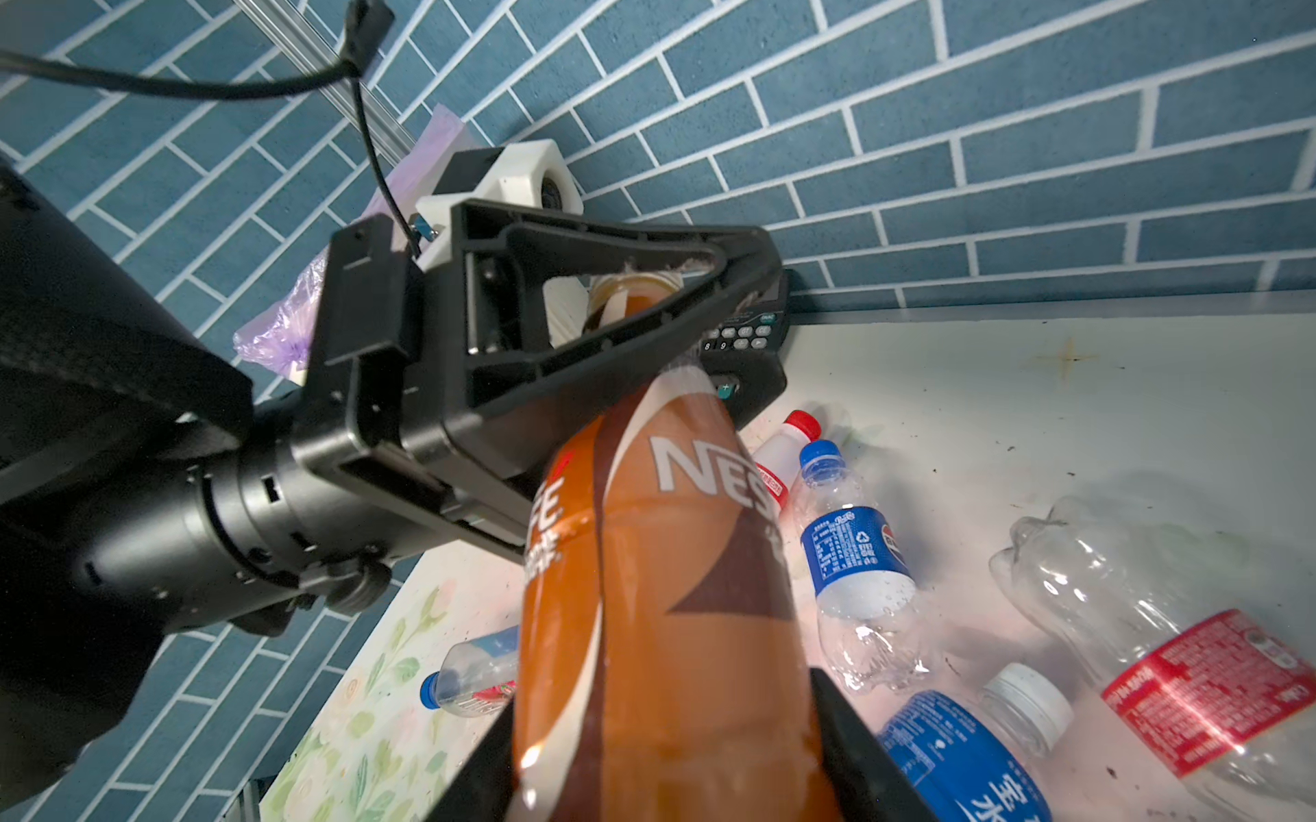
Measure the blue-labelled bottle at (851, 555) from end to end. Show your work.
True size ≈ 15.4 cm
Opposite edges: (820, 439), (887, 685)
Size in the image = √((887 − 820)² + (685 − 439)²) = 255 px
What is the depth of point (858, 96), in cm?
31.7
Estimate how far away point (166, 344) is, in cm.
11.5
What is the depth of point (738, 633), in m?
0.073
